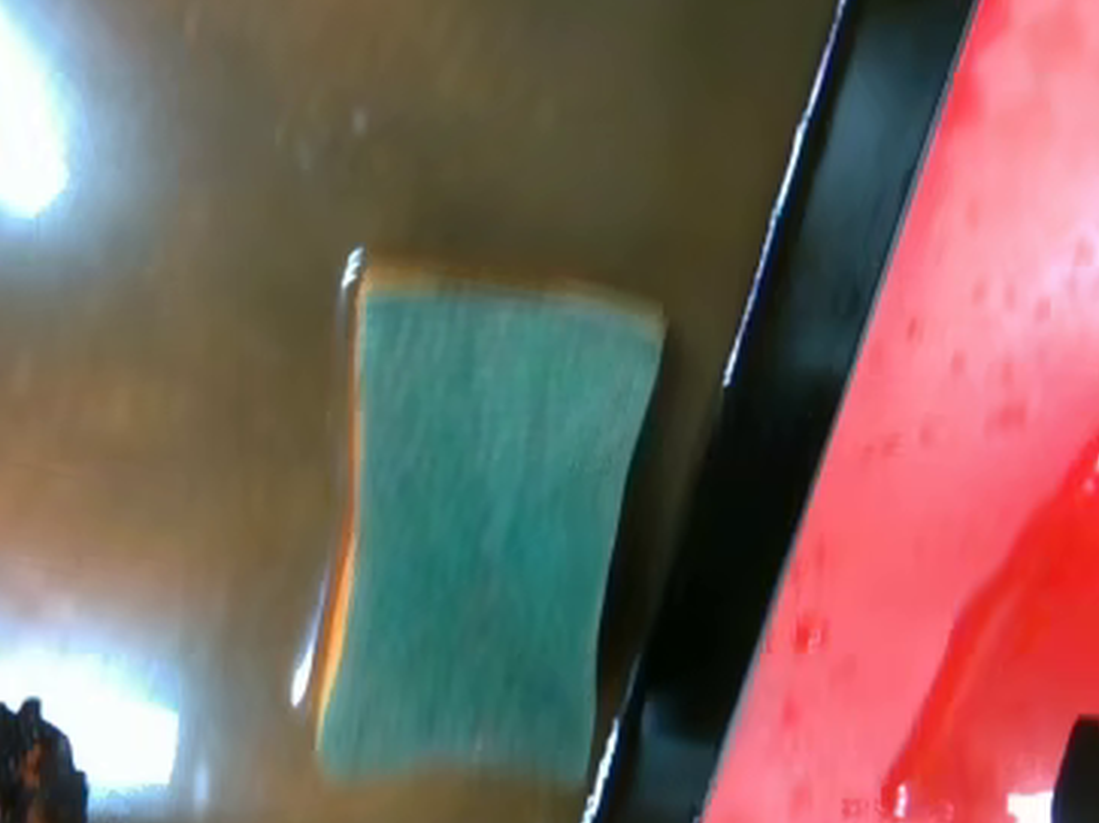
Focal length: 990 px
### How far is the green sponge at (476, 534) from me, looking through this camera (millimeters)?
Depth: 176 millimeters.

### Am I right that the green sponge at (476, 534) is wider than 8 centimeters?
No.

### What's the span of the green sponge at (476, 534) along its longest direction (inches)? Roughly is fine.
4 inches or so.

